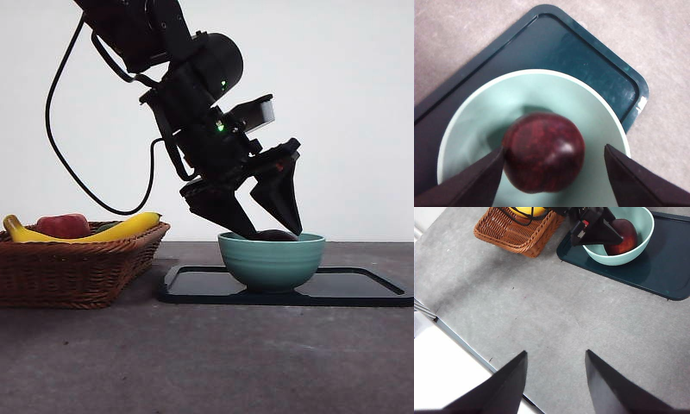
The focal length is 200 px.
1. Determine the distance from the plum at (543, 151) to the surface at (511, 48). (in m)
0.13 metres.
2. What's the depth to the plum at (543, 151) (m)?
0.12 metres.
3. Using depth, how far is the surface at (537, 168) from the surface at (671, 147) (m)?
0.16 metres.
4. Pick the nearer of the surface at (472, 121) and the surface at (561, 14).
The surface at (472, 121).
